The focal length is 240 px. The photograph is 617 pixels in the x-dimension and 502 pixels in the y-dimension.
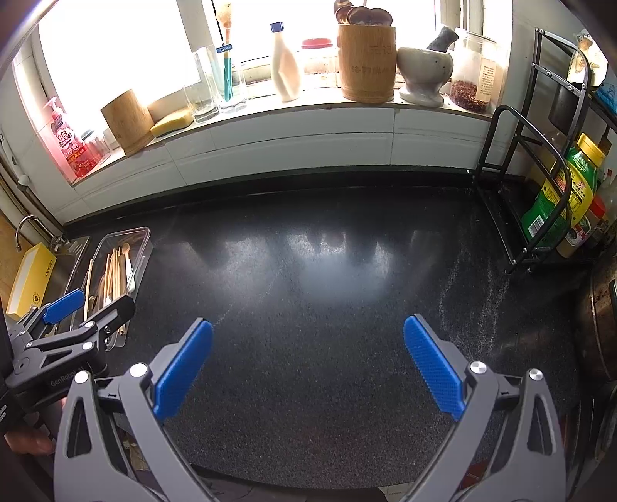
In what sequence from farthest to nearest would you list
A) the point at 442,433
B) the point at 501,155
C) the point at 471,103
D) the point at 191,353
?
the point at 501,155 → the point at 471,103 → the point at 442,433 → the point at 191,353

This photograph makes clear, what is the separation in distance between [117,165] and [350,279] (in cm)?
59.9

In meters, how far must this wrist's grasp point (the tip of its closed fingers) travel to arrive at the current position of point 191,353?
0.068

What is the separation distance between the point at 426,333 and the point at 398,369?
0.740ft

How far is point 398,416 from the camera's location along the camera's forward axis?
0.235 m

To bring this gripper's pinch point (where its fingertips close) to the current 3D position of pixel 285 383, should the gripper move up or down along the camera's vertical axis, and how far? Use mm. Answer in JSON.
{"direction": "down", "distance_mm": 135}

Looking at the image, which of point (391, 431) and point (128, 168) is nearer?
point (391, 431)

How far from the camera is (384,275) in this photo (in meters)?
0.351

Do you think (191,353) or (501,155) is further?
(501,155)

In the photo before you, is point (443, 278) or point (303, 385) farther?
point (443, 278)

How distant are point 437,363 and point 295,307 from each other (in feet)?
0.907

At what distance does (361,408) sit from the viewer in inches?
9.82

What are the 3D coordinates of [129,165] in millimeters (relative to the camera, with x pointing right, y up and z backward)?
(-432, 212, -417)

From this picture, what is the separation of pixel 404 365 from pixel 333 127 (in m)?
0.394

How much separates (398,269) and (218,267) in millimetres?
303

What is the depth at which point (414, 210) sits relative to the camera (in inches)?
16.35

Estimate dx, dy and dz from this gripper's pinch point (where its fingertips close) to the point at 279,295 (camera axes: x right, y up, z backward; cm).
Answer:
(-4.7, -2.7, -22.4)

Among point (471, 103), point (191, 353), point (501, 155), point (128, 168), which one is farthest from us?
point (128, 168)

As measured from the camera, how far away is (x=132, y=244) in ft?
1.470

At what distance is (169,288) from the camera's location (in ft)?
1.261

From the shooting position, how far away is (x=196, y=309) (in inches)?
13.98

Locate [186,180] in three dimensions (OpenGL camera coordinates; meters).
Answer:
(-0.282, 0.169, -0.474)

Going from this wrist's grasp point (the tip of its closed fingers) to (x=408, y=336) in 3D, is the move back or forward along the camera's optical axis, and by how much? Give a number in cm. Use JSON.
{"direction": "back", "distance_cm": 2.0}

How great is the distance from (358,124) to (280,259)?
272mm

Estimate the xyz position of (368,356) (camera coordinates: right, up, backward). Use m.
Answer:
(0.078, -0.137, -0.287)

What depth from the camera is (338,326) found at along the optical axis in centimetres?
31.7

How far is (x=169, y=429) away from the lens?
0.790 feet
